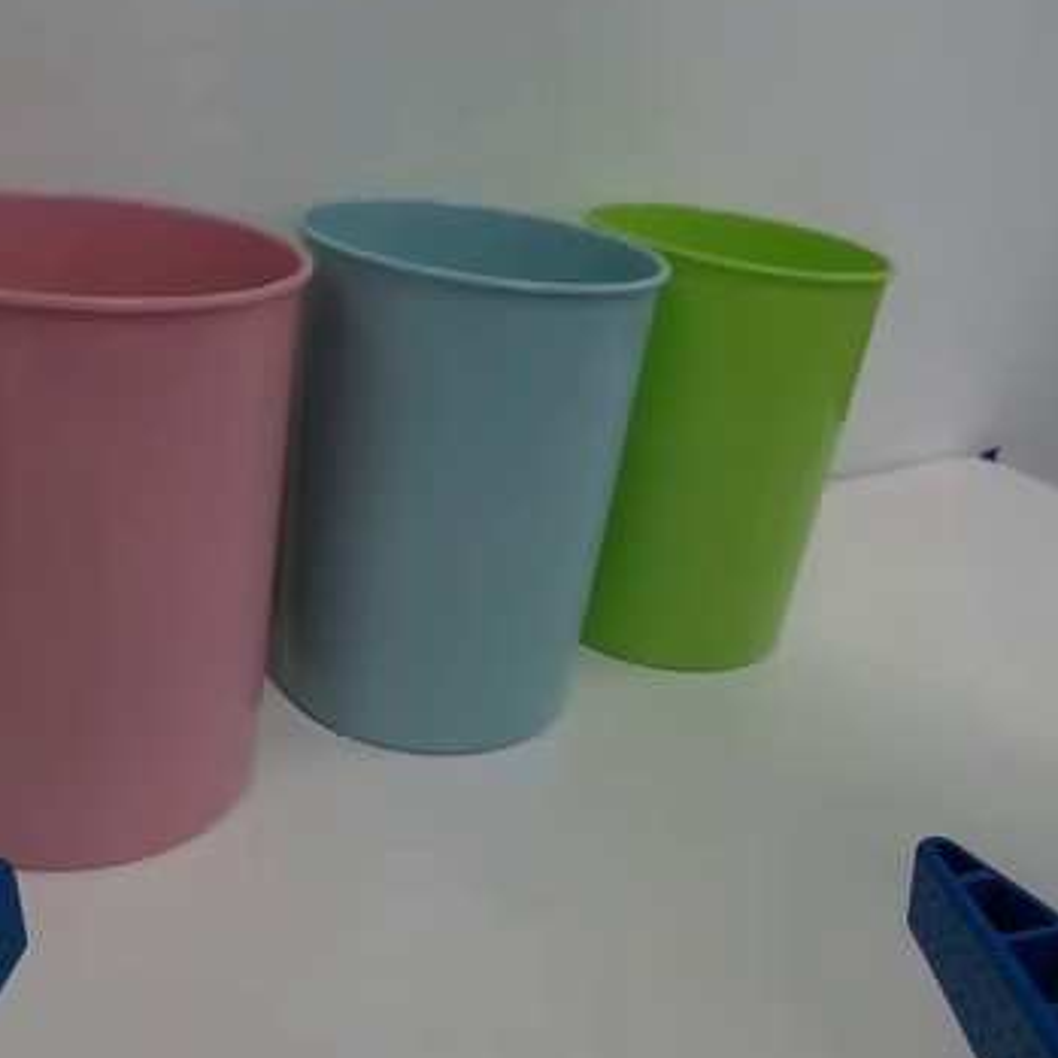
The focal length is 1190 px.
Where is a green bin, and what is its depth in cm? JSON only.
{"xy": [729, 441], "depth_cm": 60.7}
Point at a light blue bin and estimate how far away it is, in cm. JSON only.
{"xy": [462, 465], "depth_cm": 49.7}
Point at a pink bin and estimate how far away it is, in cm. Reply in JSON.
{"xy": [56, 513], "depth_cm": 39.2}
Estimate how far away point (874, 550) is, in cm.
87.6
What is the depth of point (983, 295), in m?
0.964
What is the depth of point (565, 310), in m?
0.468
